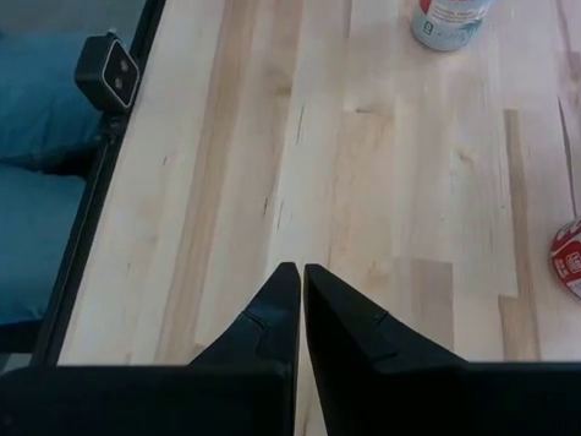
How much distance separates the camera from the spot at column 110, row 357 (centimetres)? 27.7 cm
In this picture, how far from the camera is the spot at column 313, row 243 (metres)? 0.301 m
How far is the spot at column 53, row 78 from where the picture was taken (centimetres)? 58.6 cm
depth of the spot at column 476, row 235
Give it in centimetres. 29.9 cm
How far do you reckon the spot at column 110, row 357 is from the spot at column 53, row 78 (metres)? 0.499 m
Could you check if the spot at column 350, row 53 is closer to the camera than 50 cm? yes
